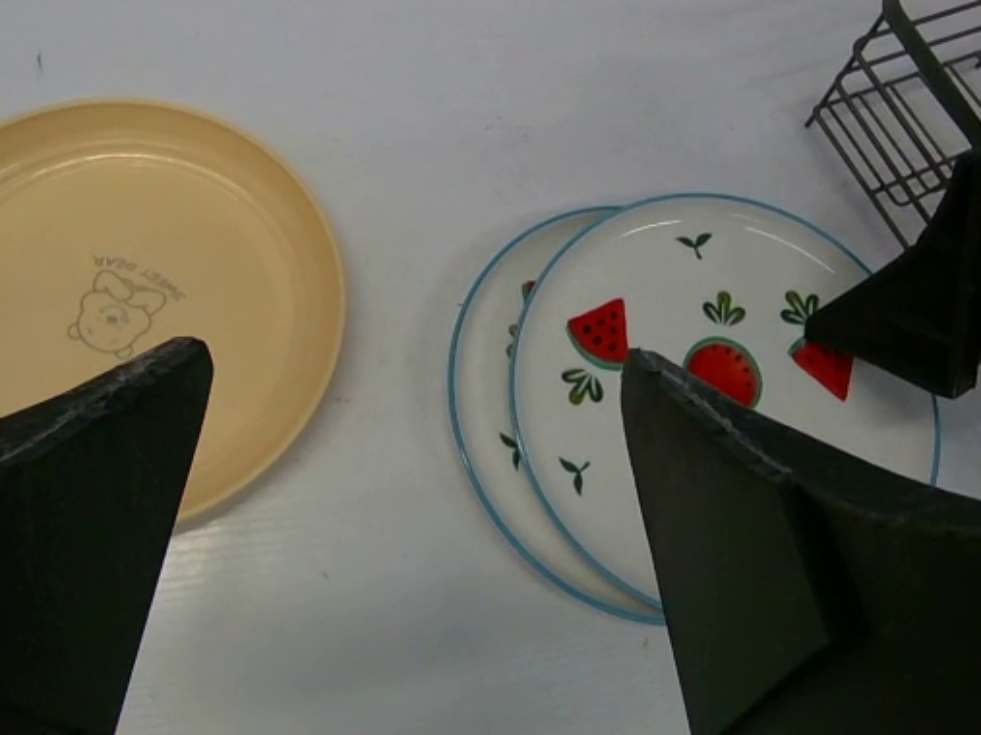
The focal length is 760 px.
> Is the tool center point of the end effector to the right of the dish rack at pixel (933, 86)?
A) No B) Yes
A
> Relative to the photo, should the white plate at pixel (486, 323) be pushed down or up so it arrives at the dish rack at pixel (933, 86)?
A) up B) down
A
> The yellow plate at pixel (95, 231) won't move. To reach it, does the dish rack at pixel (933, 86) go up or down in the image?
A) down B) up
A
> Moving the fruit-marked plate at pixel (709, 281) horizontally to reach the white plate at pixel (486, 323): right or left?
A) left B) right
A
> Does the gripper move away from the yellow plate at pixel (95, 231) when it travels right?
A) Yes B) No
A
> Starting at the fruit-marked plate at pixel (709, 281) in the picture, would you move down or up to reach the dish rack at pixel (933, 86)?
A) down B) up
B
